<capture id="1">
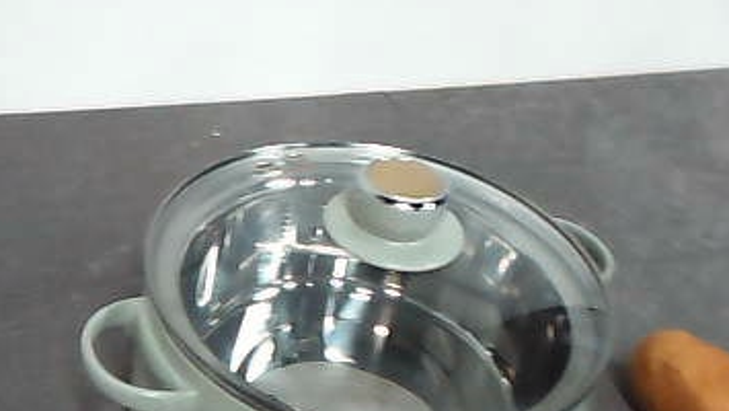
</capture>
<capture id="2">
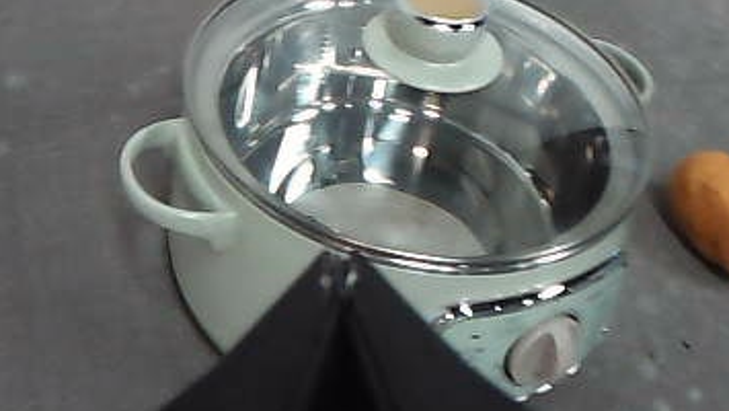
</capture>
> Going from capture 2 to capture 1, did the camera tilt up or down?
up
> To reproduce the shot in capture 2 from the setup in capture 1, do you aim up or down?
down
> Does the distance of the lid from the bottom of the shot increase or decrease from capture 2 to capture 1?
decrease
